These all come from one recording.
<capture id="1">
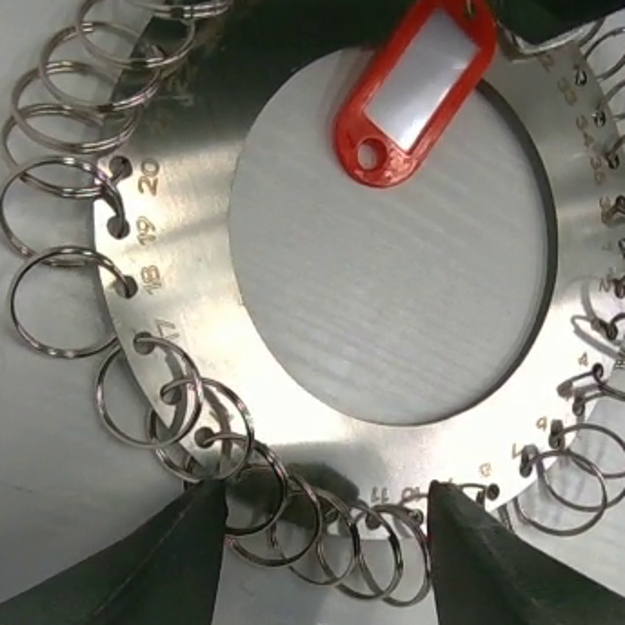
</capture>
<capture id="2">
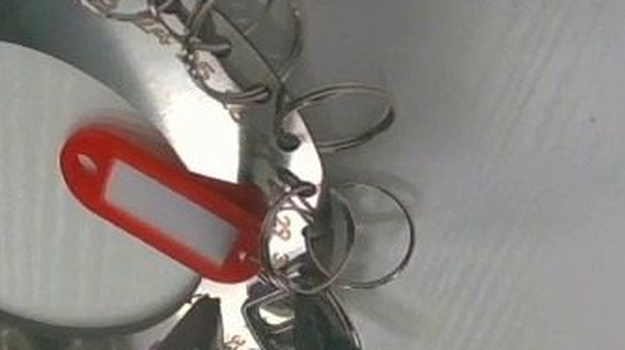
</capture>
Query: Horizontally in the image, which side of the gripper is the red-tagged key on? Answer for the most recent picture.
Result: left
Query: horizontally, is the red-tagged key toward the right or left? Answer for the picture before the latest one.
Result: right
